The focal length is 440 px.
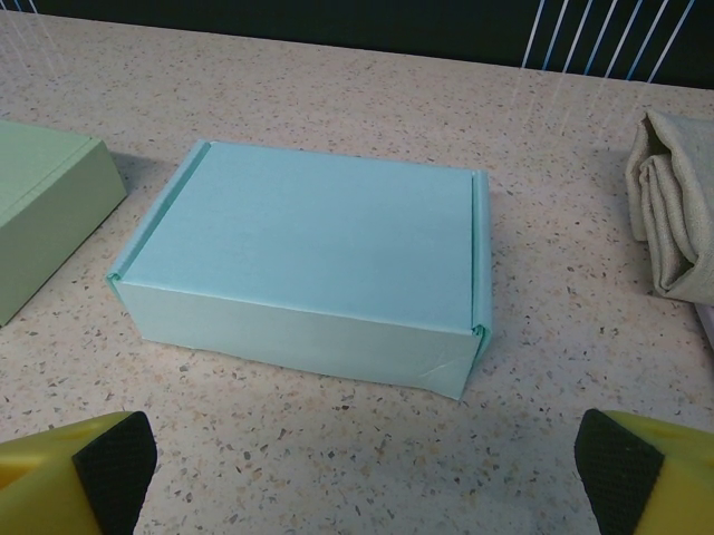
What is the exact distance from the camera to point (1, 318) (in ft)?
0.681

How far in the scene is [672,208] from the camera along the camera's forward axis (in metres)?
0.207

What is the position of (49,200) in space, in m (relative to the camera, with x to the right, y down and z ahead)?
(-0.155, -0.036, 0.217)

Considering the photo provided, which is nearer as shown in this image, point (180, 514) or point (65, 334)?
point (180, 514)

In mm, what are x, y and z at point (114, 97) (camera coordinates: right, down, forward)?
(-196, -140, 348)

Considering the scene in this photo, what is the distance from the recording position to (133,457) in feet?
0.283

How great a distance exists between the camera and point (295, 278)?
17.6 cm

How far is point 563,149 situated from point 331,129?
0.551 feet

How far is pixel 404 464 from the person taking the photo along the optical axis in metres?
0.170

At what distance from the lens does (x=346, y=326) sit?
16.8 centimetres

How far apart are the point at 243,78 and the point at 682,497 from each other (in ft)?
1.291

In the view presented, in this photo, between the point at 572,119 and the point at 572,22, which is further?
the point at 572,22

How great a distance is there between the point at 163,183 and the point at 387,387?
196mm

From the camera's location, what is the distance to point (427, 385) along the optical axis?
0.605ft

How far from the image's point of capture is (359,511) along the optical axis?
15.9cm

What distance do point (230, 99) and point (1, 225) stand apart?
0.660 feet

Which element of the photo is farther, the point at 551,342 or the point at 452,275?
the point at 551,342

